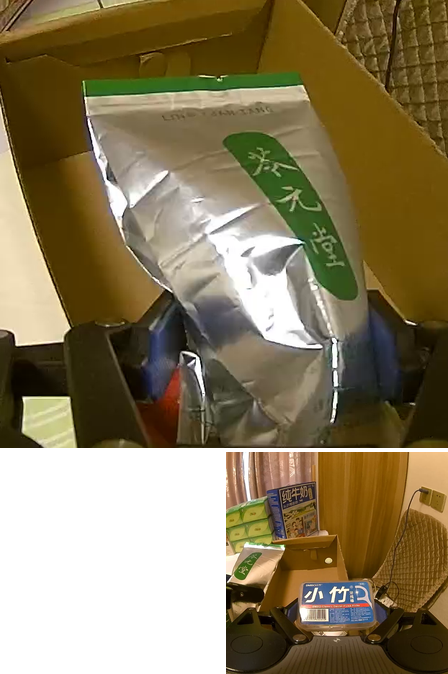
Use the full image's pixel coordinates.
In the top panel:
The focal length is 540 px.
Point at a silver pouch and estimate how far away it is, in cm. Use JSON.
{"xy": [236, 231], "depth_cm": 13.1}
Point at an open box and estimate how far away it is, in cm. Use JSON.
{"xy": [358, 101], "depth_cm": 34.2}
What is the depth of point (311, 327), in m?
0.121
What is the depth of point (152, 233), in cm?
13.4
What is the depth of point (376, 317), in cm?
12.2
